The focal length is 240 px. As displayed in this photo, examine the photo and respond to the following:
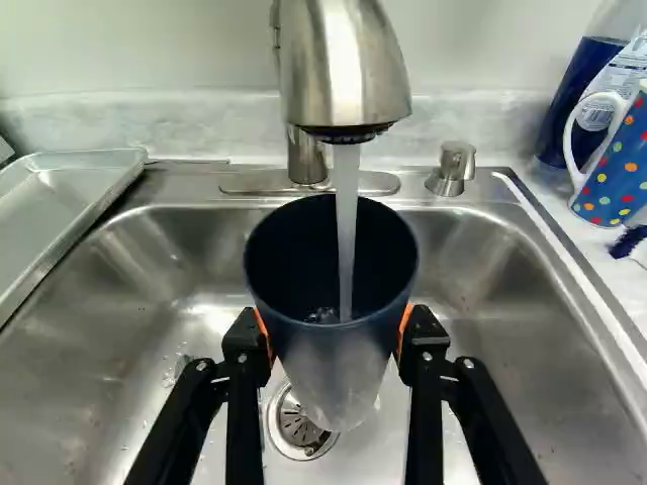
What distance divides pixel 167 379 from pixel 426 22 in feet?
2.00

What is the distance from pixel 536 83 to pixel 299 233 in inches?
16.89

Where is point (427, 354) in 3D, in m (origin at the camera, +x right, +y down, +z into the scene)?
(0.049, 0.053, 0.124)

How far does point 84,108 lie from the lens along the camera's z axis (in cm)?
34.8

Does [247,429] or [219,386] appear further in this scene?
[219,386]

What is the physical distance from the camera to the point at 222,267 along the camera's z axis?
39.2 cm

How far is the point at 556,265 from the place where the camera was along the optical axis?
25.1 cm

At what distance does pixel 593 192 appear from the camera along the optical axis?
27.8 centimetres

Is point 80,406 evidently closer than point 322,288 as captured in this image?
No

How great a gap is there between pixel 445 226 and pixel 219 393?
31.0 cm

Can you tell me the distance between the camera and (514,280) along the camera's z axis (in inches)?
11.33

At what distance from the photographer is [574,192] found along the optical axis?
303 millimetres

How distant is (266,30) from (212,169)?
19.9cm

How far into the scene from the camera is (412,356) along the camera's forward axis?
12.3cm

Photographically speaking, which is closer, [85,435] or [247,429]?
[247,429]

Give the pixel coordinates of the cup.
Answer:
[334,349]

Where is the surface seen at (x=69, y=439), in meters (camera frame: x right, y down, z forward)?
(-0.299, 0.211, 0.256)

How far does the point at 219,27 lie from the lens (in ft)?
0.98
